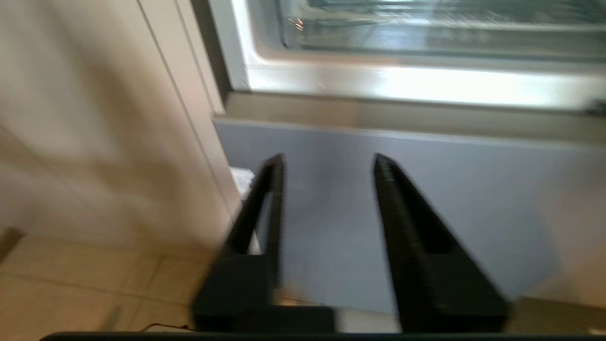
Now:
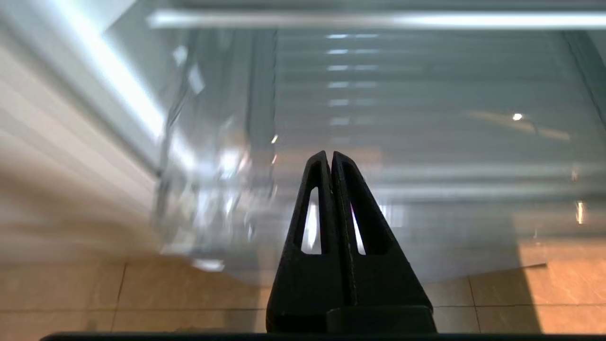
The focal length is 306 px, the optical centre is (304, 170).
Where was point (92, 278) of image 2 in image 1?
[129, 264]
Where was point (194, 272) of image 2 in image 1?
hidden
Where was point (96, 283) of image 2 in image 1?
[132, 269]
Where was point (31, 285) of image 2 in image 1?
[79, 261]
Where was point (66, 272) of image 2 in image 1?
[110, 254]
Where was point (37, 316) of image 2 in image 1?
[75, 291]
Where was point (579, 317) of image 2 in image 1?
out of view
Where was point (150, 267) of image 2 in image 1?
[183, 262]
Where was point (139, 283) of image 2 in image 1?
[170, 276]
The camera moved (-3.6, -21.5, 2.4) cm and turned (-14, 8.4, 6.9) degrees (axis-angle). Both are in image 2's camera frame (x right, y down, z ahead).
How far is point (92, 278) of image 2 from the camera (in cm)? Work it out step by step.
Match in image 1: (129, 264)
Lens distortion: small
Without the rotation = (129, 264) rotated by (14, -8.4, -6.9) degrees = (85, 215)
Disparity in y = 215 - 278 = -63 px
Pixels from centre = 215 - 170 = 45 px
Depth = (focal length * move down - pixels from centre * move ahead) / disparity = (306 * (-21.5) - 45 * 2.4) / (-63) = (-6579 - 108) / (-63) = -6687 / (-63) = 106.1 cm
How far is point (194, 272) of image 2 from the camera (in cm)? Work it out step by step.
Match in image 1: hidden, so can't triangulate
Depth ~ 107.5 cm
